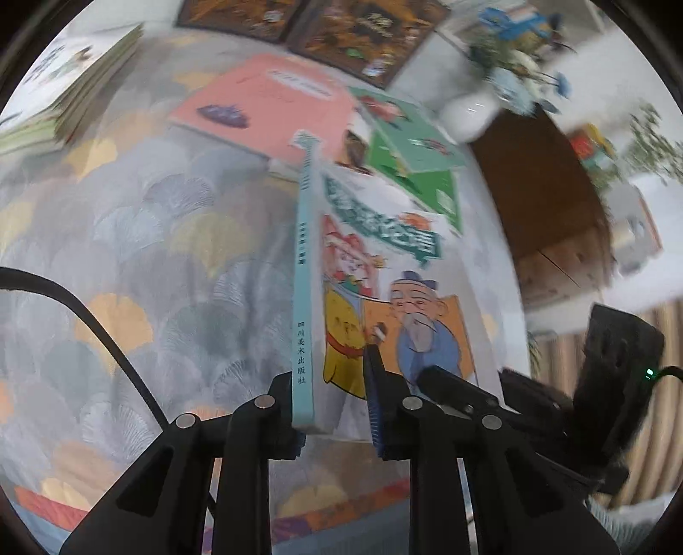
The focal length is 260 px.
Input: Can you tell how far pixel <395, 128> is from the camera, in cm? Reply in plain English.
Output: The estimated depth of pixel <395, 128> from the camera is 31.6 cm.
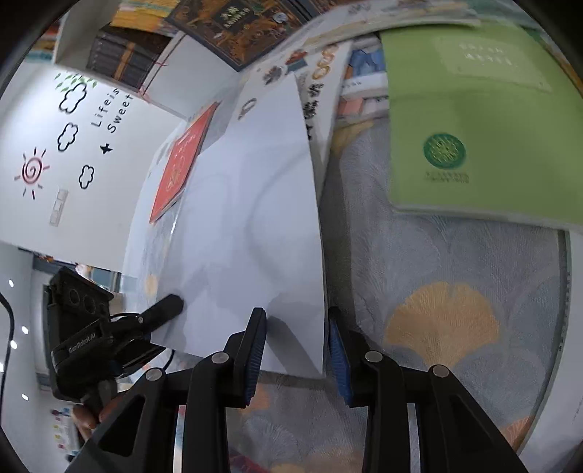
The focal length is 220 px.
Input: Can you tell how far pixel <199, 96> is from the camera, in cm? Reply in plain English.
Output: The estimated depth of pixel <199, 96> from the camera is 45.7 cm.
